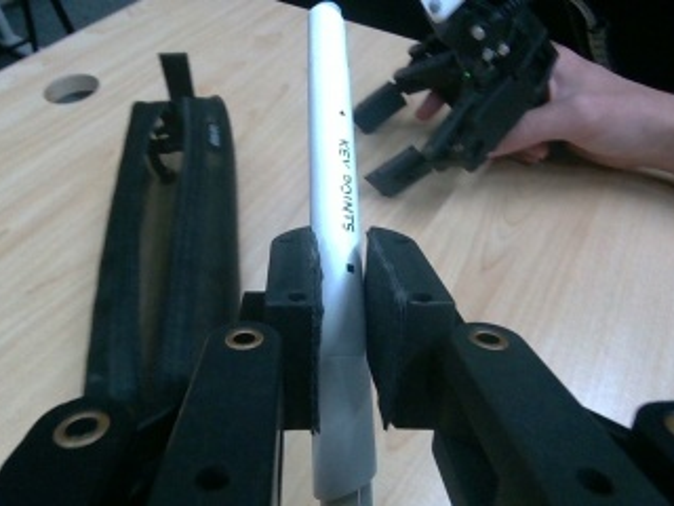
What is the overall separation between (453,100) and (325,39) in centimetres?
23.1

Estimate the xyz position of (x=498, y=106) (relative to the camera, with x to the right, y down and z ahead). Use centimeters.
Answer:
(9.3, -8.5, 27.5)

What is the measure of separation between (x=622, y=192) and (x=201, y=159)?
0.29 meters

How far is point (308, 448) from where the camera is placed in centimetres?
22.0

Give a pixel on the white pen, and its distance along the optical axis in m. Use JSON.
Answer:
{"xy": [331, 159], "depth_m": 0.116}

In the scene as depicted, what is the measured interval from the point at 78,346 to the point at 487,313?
0.23 m

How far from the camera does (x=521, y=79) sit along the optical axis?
27.3 centimetres

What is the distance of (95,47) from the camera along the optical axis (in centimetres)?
44.7

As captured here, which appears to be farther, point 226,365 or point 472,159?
point 472,159

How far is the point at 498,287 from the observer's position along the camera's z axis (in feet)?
0.94

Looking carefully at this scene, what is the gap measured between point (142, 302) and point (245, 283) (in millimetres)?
91

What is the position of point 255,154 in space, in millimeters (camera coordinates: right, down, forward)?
(-64, -76, 352)

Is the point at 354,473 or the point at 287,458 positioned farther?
the point at 287,458

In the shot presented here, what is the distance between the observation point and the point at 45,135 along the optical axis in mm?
356

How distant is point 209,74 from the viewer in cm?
42.1

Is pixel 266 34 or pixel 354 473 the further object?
pixel 266 34

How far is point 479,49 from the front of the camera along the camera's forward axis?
273 mm

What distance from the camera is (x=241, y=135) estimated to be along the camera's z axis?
0.37 meters
